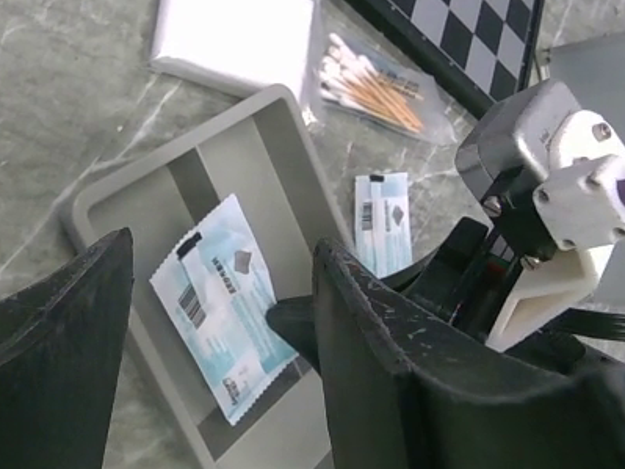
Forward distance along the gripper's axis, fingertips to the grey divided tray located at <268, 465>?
It's 16 mm.
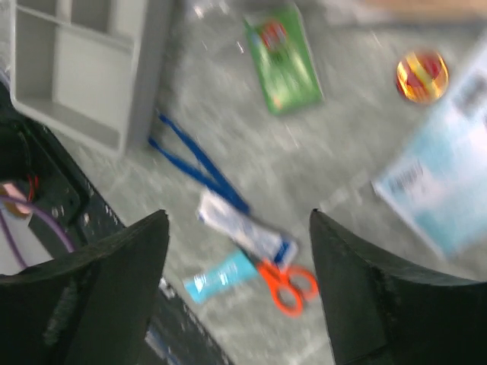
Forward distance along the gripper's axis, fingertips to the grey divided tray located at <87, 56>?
It's 178 mm.
